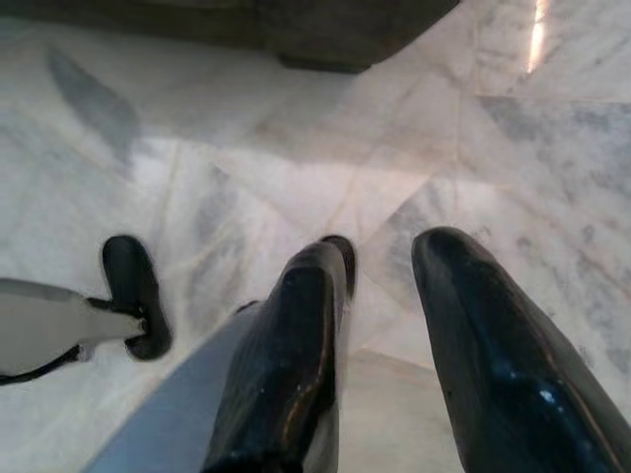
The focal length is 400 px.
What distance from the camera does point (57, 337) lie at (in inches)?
15.73

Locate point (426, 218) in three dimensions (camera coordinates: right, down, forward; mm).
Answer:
(179, -18, 639)

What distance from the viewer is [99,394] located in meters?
0.63

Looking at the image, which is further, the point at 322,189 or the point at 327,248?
the point at 322,189

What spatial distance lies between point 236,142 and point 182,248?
186 millimetres

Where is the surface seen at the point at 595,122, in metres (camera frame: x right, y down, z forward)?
(0.461, -0.175, 0.653)

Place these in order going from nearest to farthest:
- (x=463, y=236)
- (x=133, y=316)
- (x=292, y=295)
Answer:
(x=292, y=295) → (x=463, y=236) → (x=133, y=316)

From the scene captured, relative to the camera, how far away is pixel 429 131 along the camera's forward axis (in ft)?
2.08

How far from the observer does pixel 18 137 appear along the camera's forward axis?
599 millimetres

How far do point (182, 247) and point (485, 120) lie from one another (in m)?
0.52

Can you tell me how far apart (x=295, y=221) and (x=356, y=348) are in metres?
0.23

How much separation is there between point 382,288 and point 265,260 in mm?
191

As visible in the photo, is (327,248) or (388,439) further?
(388,439)

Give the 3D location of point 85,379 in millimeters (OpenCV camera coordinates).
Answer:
(-358, 236, 624)

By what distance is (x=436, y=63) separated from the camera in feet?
2.06

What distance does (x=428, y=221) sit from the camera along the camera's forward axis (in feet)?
2.10

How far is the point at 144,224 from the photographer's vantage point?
0.62 m

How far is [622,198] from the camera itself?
66.0 cm

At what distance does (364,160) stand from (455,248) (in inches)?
22.09

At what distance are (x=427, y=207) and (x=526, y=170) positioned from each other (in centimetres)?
17.6

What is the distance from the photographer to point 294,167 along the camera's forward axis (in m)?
0.62

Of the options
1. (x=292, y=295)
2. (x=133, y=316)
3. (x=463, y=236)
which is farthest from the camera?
(x=133, y=316)

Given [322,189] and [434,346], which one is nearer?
[434,346]
